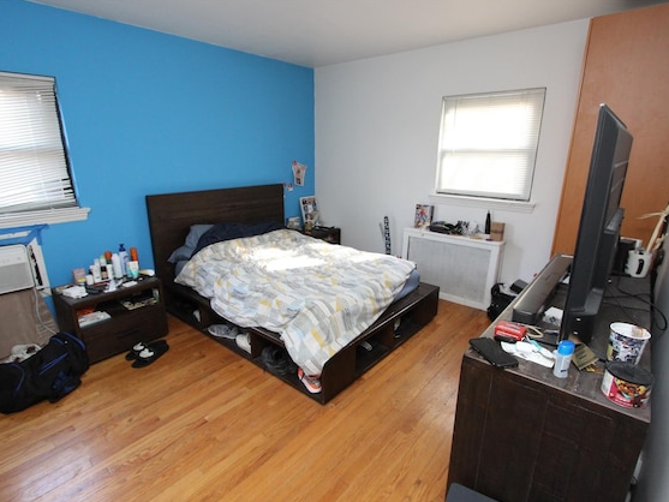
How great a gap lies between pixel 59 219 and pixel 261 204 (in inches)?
73.3

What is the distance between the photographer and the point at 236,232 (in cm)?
346

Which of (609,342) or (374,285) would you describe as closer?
(609,342)

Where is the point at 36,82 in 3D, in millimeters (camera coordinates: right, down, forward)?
(-2066, -1169, 2409)

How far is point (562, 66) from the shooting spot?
2877 mm

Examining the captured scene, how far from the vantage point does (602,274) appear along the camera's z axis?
1.37 metres

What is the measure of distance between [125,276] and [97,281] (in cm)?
19

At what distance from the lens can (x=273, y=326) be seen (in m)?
2.30

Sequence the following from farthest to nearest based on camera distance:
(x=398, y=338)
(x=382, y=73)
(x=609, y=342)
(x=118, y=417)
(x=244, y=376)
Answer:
(x=382, y=73)
(x=398, y=338)
(x=244, y=376)
(x=118, y=417)
(x=609, y=342)

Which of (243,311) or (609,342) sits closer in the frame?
(609,342)

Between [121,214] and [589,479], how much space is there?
3.33 meters

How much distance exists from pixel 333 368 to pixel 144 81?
276 centimetres

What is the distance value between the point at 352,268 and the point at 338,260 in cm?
26

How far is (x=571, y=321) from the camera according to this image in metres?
1.28

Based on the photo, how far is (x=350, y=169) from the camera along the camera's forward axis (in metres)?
4.35

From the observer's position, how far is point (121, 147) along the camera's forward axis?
2.88m

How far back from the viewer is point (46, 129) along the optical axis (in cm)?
253

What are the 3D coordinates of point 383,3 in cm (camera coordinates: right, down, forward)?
(33, -167, 241)

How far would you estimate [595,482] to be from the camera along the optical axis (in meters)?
1.11

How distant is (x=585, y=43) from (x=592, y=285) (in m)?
2.33

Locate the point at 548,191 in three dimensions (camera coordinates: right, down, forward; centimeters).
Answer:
(184, -51, 312)

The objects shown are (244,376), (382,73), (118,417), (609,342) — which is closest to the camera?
(609,342)

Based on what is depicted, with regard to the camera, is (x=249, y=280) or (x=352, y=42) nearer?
(x=249, y=280)
